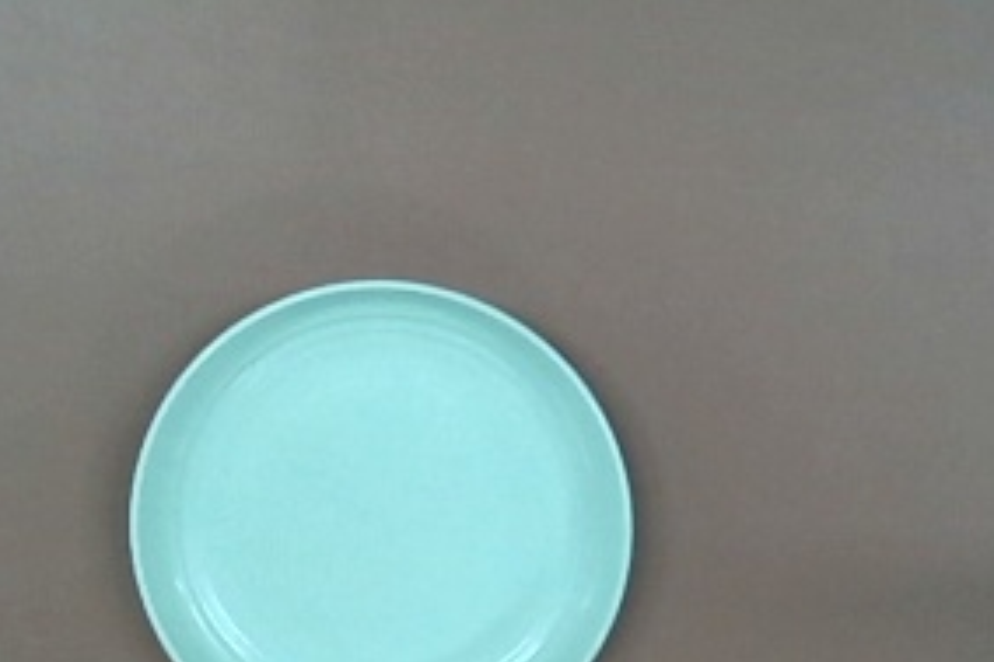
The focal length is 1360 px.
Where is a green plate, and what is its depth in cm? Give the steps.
Pixel: (383, 530)
Edges: (131, 527), (635, 527)
Apparent size = 635 - 131 = 504 px
Physical size ≈ 20.1 cm
Depth = focal length × physical size / apparent size = 1360 × 20.1 / 504 = 54.2 cm
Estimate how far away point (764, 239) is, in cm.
53.8
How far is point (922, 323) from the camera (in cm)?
54.4
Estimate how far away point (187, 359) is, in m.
0.550
